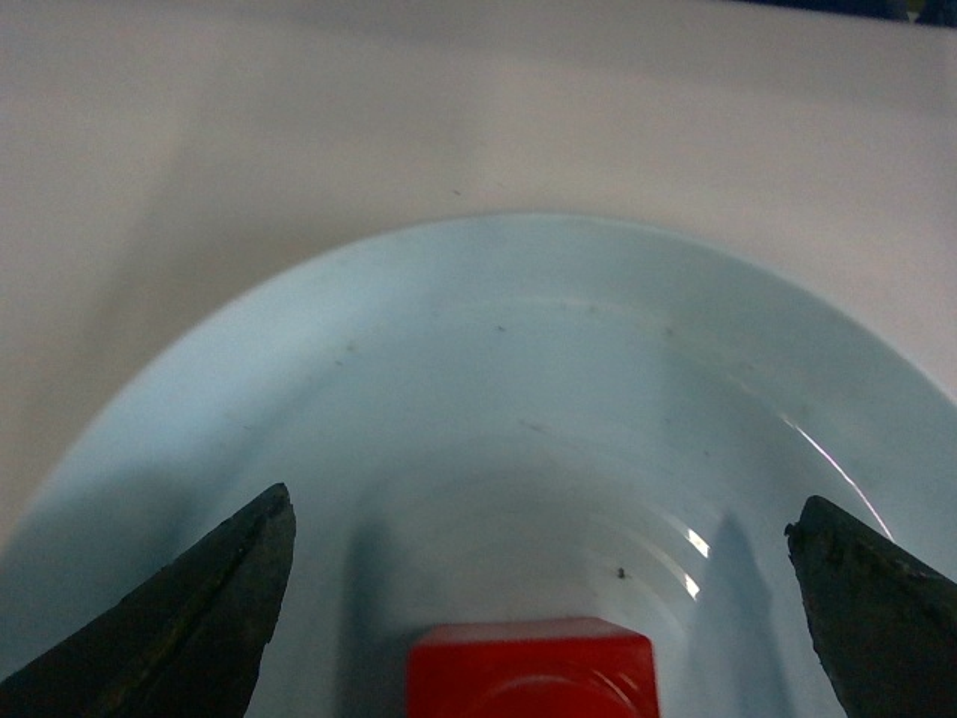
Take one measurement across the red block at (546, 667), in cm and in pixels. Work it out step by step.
True size ~ 4.0 cm
Endpoints: (408, 667), (652, 667)
Apparent size = 652 - 408 = 244 px
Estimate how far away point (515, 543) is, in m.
0.114
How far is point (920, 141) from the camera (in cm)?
15.5
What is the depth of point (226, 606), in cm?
7.7
